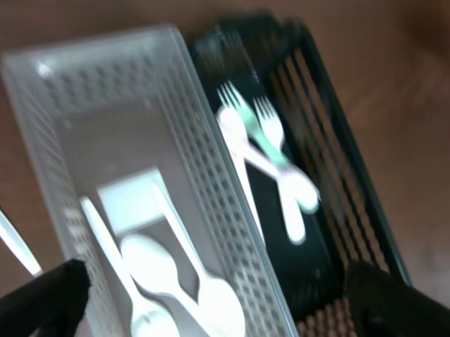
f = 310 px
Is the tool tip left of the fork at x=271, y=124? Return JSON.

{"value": true}

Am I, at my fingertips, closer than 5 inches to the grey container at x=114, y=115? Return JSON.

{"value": false}

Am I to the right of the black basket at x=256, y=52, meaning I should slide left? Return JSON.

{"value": false}

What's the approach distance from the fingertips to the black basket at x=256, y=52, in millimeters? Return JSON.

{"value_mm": 271}

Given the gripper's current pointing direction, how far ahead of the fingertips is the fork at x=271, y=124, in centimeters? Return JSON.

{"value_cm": 24.9}

